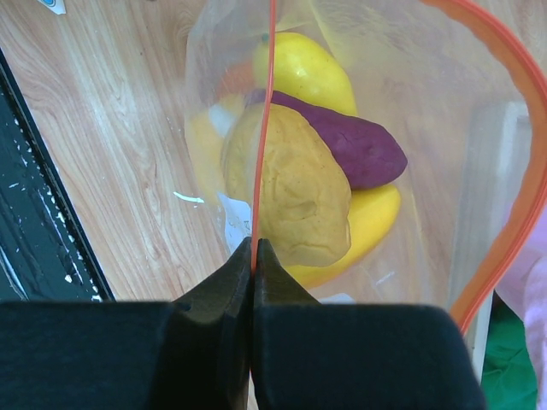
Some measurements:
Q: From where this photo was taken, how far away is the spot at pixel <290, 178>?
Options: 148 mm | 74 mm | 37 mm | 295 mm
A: 148 mm
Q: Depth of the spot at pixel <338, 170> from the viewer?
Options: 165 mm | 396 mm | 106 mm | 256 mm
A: 165 mm
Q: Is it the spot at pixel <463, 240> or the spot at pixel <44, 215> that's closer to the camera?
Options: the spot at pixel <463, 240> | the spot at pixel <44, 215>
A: the spot at pixel <44, 215>
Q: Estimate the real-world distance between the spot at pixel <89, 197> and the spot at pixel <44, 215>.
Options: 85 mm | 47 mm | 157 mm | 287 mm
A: 47 mm
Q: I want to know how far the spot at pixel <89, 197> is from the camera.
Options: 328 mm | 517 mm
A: 328 mm
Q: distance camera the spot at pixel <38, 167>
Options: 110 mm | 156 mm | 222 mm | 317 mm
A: 317 mm
